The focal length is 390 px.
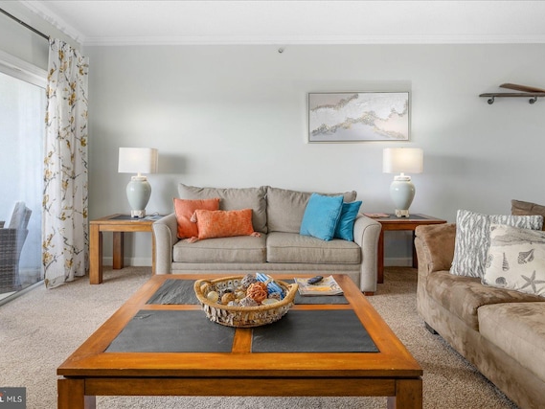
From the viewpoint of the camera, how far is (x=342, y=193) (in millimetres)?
3897

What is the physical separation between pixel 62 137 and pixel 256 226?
1979 mm

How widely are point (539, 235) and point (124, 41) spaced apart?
4101mm

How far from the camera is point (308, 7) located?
11.3ft

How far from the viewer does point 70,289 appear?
11.2 ft

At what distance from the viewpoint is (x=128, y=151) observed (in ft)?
12.4

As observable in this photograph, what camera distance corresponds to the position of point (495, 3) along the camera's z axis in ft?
11.2

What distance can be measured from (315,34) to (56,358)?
3.67 meters

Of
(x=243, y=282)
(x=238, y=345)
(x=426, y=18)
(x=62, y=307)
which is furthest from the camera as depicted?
(x=426, y=18)

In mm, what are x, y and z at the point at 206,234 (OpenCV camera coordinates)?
(-583, 262, 3421)

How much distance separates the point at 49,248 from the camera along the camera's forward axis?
11.4 ft

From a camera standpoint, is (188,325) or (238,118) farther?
(238,118)

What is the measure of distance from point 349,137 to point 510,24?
1866 mm

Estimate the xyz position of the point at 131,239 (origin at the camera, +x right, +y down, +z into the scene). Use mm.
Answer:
(-1564, 394, 4296)

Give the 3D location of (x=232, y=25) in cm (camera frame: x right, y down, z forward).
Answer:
(-40, -177, 384)

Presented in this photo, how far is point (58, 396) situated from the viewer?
1.20 meters

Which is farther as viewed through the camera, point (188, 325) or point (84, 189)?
point (84, 189)

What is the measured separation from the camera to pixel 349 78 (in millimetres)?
4201

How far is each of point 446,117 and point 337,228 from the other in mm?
1870

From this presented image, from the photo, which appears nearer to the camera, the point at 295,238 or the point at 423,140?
the point at 295,238

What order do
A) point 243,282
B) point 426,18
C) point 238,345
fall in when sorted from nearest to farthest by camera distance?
point 238,345 → point 243,282 → point 426,18

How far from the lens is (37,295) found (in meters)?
3.23

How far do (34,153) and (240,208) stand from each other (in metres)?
1.92
